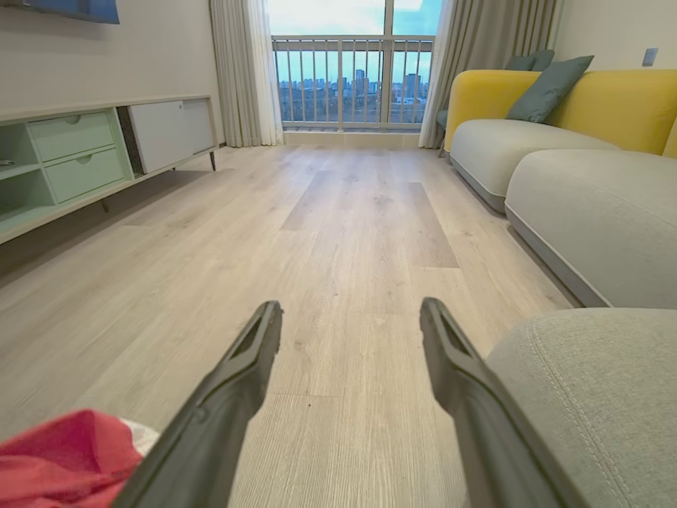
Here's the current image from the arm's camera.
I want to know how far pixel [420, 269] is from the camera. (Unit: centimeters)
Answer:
roughly 125 cm
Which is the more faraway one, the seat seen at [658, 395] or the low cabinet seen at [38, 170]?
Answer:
the low cabinet
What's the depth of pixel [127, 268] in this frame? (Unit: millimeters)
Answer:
roughly 1285 mm
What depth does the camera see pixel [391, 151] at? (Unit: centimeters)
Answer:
roughly 341 cm
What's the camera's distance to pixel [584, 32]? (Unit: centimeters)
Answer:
roughly 258 cm
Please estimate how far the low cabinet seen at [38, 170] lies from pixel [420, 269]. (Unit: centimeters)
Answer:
roughly 142 cm
